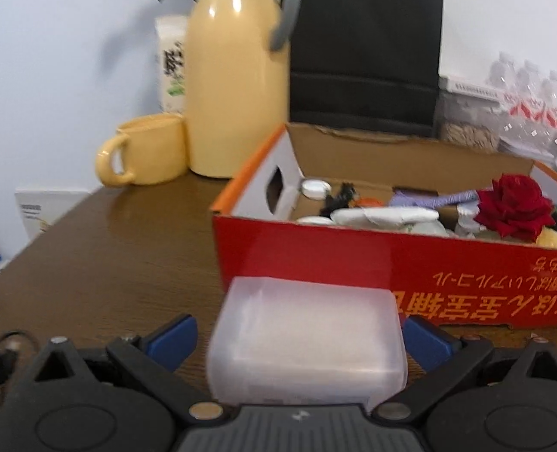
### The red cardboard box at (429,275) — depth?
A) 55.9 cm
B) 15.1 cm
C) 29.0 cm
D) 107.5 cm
B

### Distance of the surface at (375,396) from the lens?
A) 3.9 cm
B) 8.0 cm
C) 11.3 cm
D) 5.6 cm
C

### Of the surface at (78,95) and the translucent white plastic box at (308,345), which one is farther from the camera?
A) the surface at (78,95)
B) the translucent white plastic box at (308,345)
A

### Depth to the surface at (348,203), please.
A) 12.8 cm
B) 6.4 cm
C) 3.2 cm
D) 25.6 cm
D

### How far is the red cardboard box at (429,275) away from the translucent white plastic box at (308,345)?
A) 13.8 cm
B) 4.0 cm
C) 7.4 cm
C

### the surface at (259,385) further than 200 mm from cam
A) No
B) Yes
A

